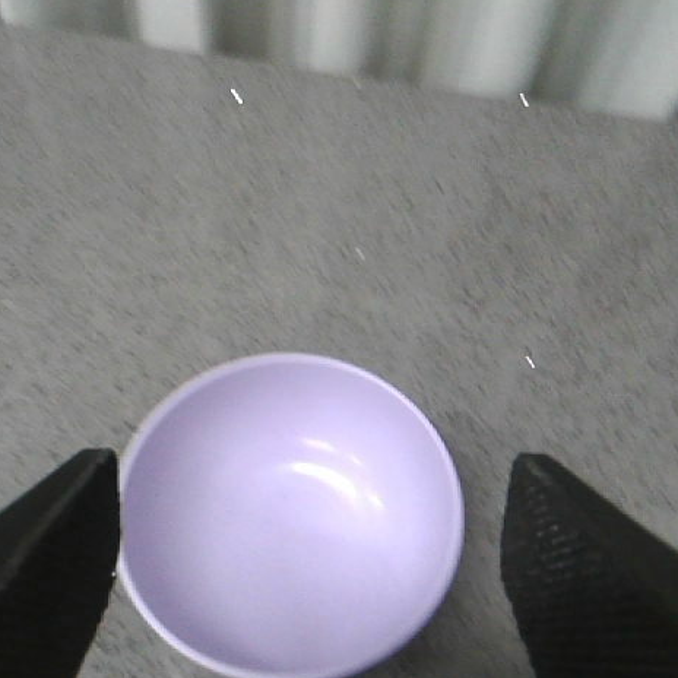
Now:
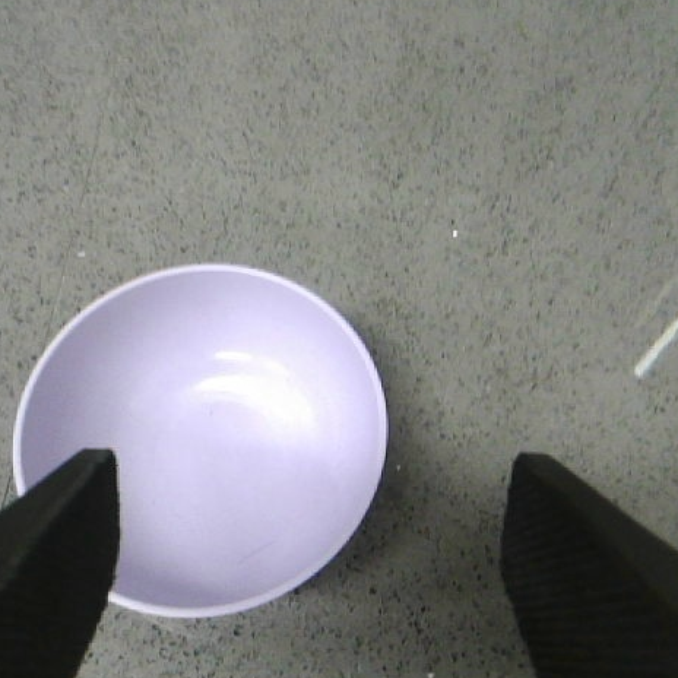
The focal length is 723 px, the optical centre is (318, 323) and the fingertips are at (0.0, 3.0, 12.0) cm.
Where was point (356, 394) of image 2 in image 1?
[430, 495]
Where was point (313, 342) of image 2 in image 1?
[394, 439]
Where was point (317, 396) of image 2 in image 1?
[391, 494]
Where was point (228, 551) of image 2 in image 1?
[288, 632]
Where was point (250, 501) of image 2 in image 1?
[314, 587]
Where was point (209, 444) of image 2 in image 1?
[283, 527]
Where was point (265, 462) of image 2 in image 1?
[332, 551]
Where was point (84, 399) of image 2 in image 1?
[178, 467]
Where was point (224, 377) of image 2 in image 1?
[304, 465]
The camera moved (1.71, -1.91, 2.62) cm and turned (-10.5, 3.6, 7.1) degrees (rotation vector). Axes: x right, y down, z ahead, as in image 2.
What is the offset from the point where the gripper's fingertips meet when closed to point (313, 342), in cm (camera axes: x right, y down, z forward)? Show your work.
Match in image 1: (394, 439)
Lens distortion: small
Without the rotation = (394, 439) rotated by (10.5, -3.6, -7.1) degrees = (353, 298)
Disparity in y = 298 - 342 = -44 px
Pixels from centre = 298 - 323 = -25 px
Depth = (focal length · move down - pixels from centre · move ahead) / disparity = (723 · (-1.91) - (-25) · 2.62) / (-44) = (-1380.93 - (-65.5)) / (-44) = -1315.43 / (-44) = 29.9 cm
Right of the camera = (x - centre x) · depth / focal length = (313 - 318) · 29.9 / 723 = -0.2 cm
Down from the camera = (y - centre y) · depth / focal length = (342 - 323) · 29.9 / 723 = 0.8 cm
From the fingertips = (right, down, depth) - fingertips = (-0.2, 0.8, 29.9) - (0.0, 3.0, 12.0) = (-0.2, -2.2, 17.9) cm
Is that point where the fingertips would close? no
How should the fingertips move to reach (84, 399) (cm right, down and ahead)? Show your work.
Match in image 1: (178, 467)
Lens distortion: small
Without the rotation = (178, 467) rotated by (10.5, -3.6, -7.1) degrees = (144, 353)
Disparity in x = 144 - 84 = 60 px
Pixels from centre = 144 - 318 = -174 px
Depth = (focal length · move right - pixels from centre · move ahead) / disparity = (723 · 1.71 - (-174) · 2.62) / 60 = (1236.33 - (-455.88)) / 60 = 1692.21 / 60 = 28.2 cm
Right of the camera = (x - centre x) · depth / focal length = (84 - 318) · 28.2 / 723 = -9.1 cm
Down from the camera = (y - centre y) · depth / focal length = (399 - 323) · 28.2 / 723 = 3.0 cm
From the fingertips = (right, down, depth) - fingertips = (-9.1, 3.0, 28.2) - (0.0, 3.0, 12.0) = (-9.1, 0.0, 16.2) cm
Is that point where the fingertips would close? no
